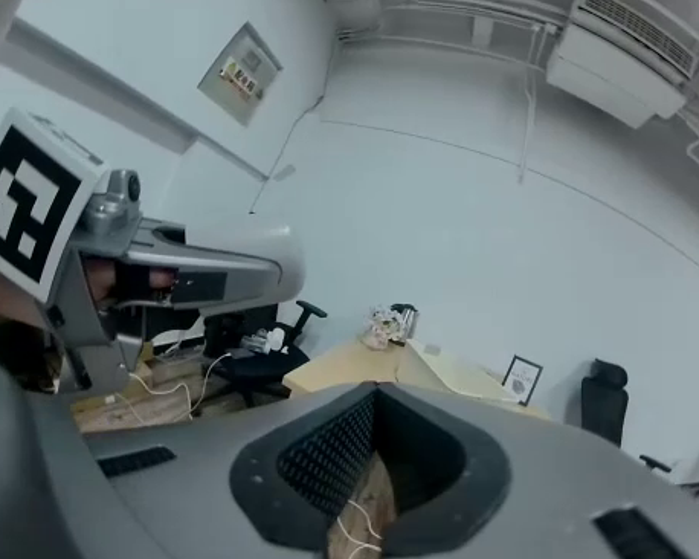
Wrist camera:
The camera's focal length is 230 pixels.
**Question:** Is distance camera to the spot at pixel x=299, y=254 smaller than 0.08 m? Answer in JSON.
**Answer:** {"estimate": false}

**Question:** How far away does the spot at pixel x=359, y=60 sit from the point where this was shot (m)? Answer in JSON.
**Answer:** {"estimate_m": 1.69}

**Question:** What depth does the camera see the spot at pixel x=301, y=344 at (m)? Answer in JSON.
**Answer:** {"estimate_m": 1.73}

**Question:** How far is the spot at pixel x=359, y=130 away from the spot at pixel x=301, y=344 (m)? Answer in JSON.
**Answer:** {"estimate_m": 1.75}

